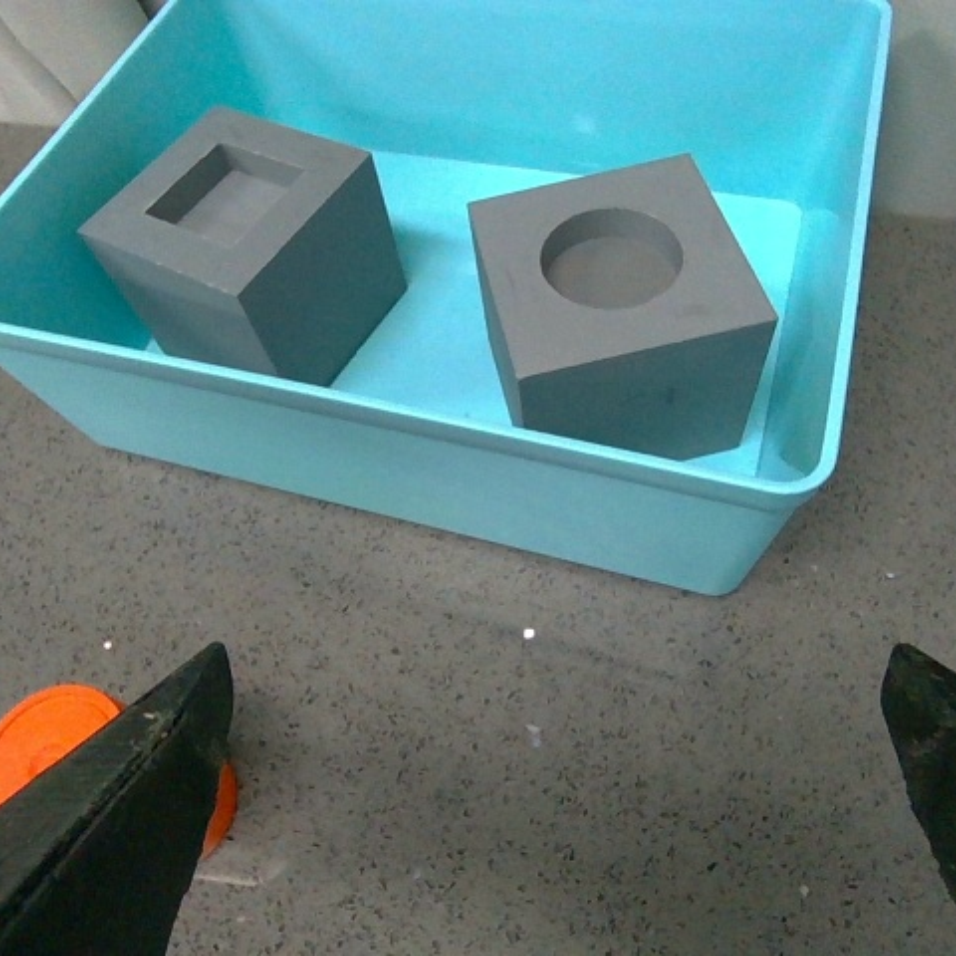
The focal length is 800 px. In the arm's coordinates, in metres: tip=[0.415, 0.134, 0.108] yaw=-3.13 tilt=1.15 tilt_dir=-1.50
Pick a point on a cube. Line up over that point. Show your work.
Cube: pixel (247, 243)
Spot straight below the gripper: (570, 897)
Error right in the image ≈ -0.111 m
Error up in the image ≈ 0.216 m
Image right, in the arm's axes = (cos(yaw), sin(yaw)) = (cos(-3.13), sin(-3.13)) = (-1.000, -0.012)
Image up, in the arm's axes = (-sin(yaw), cos(yaw)) = (0.012, -1.000)
Move = error right × image right + error up × image up = -0.111 × (-1.000, -0.012) + 0.216 × (0.012, -1.000) = (0.114, -0.215) m
Goal = tip + move = (0.415, 0.134) + (0.114, -0.215) = (0.529, -0.081) m
Length of the move = √(0.114² + (-0.215)²) = 0.243 m
Lined up before moving (within 0.02 m)? 0.243 ≥ 0.02, so no
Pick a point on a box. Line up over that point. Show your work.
Box: pixel (473, 100)
Spot straight below the gripper: (570, 897)
Error right in the image ≈ -0.028 m
Error up in the image ≈ 0.358 m
Image right, in the arm's axes = (cos(yaw), sin(yaw)) = (cos(-3.13), sin(-3.13)) = (-1.000, -0.012)
Image up, in the arm's axes = (-sin(yaw), cos(yaw)) = (0.012, -1.000)
Move = error right × image right + error up × image up = -0.028 × (-1.000, -0.012) + 0.358 × (0.012, -1.000) = (0.032, -0.358) m
Goal = tip + move = (0.415, 0.134) + (0.032, -0.358) = (0.447, -0.224) m
Length of the move = √(0.032² + (-0.358)²) = 0.359 m
Lined up before moving (within 0.02 m)? 0.359 ≥ 0.02, so no
